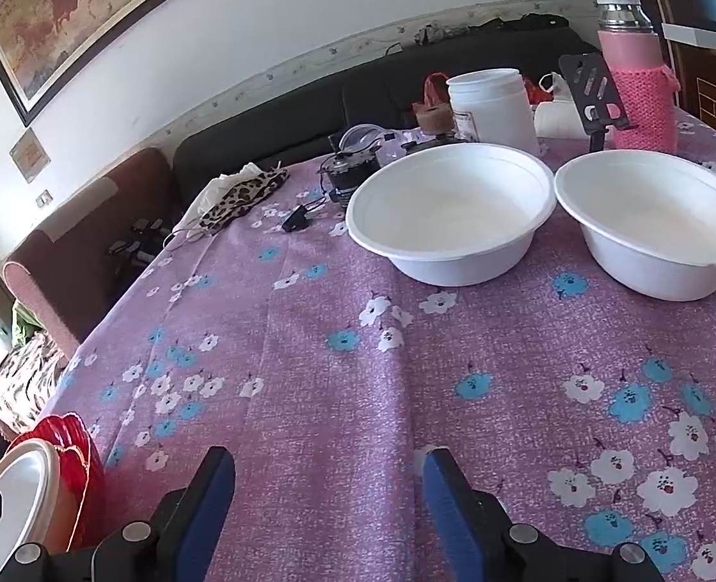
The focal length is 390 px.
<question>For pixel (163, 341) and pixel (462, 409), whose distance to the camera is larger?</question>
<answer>pixel (163, 341)</answer>
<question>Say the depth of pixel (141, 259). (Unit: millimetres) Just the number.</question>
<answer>1306</answer>
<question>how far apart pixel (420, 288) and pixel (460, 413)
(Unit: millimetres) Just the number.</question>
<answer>111</answer>
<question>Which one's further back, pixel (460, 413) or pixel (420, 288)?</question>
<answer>pixel (420, 288)</answer>
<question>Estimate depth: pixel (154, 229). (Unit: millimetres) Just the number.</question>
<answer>1421</answer>
